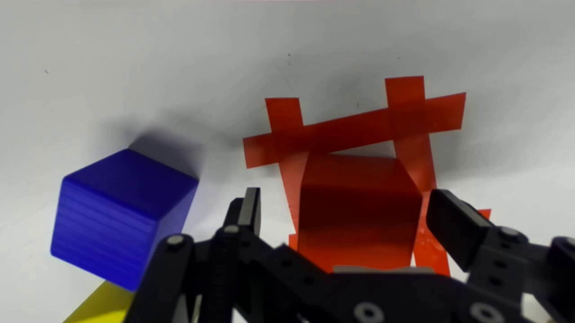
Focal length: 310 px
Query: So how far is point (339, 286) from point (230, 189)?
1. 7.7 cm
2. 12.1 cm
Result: 2
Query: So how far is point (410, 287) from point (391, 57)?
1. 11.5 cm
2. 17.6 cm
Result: 1
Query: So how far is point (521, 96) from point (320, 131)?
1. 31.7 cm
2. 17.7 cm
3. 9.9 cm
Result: 3
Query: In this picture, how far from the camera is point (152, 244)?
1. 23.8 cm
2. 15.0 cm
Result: 2
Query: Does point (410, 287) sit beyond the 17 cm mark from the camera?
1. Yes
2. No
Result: 2
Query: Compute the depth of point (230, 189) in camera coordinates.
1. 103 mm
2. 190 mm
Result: 2
